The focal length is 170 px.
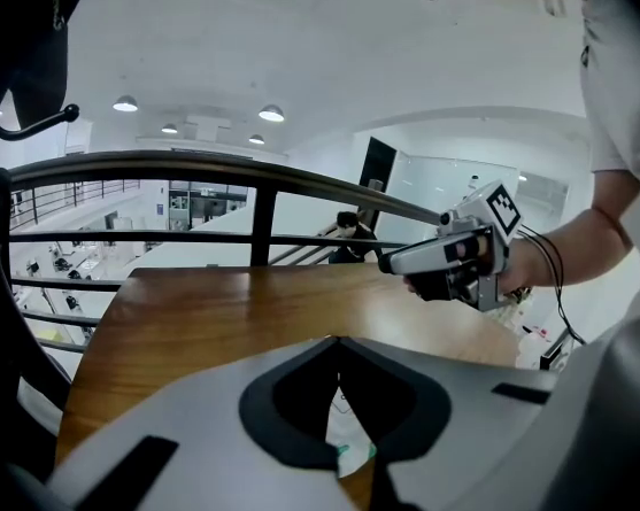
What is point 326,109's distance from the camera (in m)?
3.133

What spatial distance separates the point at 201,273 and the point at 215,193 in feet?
23.891

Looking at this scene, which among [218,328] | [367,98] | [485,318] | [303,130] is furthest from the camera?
[303,130]

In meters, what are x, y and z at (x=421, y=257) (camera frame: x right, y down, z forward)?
(0.106, 0.003, 0.164)

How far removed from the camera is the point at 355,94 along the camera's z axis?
2362 mm

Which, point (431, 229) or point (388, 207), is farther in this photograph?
point (431, 229)

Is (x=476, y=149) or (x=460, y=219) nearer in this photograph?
(x=460, y=219)

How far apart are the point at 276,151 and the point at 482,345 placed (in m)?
7.164

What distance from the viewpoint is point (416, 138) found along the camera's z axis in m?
3.300

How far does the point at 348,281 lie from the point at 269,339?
308 millimetres

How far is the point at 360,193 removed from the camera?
623 millimetres

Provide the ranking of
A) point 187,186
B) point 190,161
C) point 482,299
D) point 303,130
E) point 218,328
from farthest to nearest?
point 187,186
point 303,130
point 190,161
point 218,328
point 482,299

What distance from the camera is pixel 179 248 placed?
4.917 ft

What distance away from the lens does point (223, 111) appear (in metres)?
3.876

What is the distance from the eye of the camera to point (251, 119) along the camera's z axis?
436.8cm

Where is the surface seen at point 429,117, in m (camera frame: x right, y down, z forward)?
(1.291, -1.683, 1.521)

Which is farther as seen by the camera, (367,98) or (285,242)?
(367,98)

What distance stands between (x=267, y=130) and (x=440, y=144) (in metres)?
5.041

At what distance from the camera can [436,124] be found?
2.724 meters

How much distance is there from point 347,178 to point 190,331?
3.546 m

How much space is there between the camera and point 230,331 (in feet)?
0.880

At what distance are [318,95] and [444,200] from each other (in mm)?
3583

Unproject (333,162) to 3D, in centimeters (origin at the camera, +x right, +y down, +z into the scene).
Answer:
(28.8, -208.5, 357.7)
